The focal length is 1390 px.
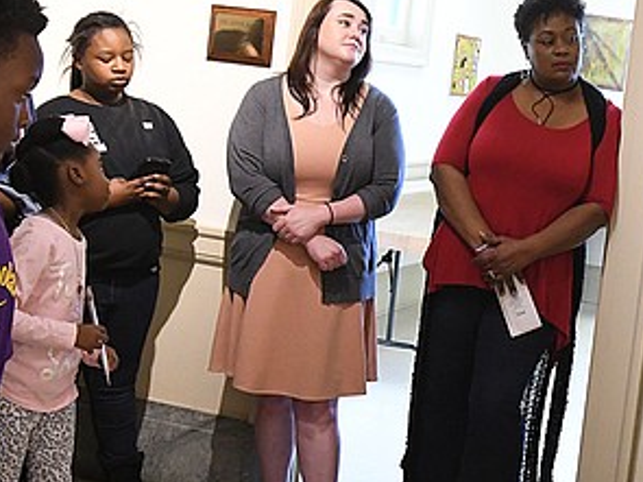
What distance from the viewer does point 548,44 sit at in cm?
407

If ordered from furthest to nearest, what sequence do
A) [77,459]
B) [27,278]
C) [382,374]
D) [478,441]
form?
[382,374] → [77,459] → [478,441] → [27,278]

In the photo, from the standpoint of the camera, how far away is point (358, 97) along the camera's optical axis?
4231mm

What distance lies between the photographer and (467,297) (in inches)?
164

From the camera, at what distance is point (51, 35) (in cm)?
507

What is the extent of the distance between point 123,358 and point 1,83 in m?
2.65

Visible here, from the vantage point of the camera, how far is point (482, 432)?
4.11 metres

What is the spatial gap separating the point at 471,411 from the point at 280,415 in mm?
632

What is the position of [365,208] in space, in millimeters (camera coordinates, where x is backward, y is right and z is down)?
(-4172, 131, -97)

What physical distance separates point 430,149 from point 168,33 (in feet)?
12.4

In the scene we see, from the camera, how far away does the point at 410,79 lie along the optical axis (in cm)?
799

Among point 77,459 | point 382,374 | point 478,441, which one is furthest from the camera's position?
point 382,374

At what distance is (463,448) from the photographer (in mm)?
4193

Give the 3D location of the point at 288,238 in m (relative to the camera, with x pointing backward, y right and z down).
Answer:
(-4.16, -0.09, -0.01)

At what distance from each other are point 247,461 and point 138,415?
44cm

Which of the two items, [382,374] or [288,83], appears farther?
[382,374]

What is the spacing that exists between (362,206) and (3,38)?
2269 mm

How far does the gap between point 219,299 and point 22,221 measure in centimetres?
148

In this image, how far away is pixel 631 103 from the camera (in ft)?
13.4

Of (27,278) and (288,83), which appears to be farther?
(288,83)

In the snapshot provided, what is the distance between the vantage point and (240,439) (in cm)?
477

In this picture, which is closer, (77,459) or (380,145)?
(380,145)

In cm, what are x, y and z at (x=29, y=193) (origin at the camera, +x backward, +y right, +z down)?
(-352, -70, -12)
